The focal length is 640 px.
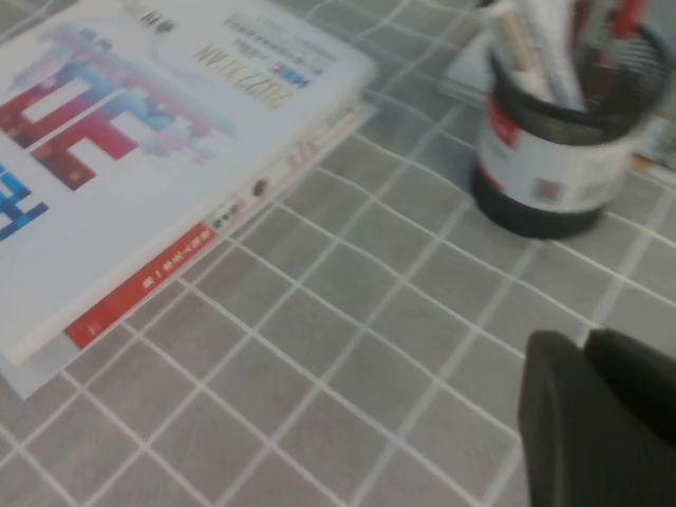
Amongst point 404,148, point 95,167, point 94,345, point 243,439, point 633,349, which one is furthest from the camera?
point 404,148

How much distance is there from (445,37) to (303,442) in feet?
1.104

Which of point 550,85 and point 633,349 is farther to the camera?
point 550,85

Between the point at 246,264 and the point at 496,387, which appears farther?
the point at 246,264

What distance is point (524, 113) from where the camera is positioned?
1.062ft

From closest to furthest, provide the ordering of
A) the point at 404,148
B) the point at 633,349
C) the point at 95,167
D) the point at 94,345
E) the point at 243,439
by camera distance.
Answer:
the point at 633,349
the point at 243,439
the point at 94,345
the point at 95,167
the point at 404,148

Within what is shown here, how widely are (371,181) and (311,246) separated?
0.065 m

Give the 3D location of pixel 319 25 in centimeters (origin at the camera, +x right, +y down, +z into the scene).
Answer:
(-0.8, -18.8, 51.2)

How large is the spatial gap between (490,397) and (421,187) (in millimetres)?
146

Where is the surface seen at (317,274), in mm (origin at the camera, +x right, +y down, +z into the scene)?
(-7, 8, 376)

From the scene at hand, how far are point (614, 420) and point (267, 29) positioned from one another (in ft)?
1.428

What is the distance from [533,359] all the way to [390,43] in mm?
428

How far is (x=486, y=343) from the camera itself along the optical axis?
34.6cm

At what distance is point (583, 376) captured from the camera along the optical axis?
95mm

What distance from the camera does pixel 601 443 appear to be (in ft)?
0.260

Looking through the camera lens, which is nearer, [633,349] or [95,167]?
[633,349]

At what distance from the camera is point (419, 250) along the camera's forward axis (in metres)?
0.383

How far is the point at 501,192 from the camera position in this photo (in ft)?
1.206

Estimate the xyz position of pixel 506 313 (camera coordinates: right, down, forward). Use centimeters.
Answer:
(9.8, 2.9, 35.6)

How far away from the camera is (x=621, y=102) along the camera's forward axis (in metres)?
0.329

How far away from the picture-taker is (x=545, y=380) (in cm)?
10.4

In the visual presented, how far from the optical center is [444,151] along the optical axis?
430 mm
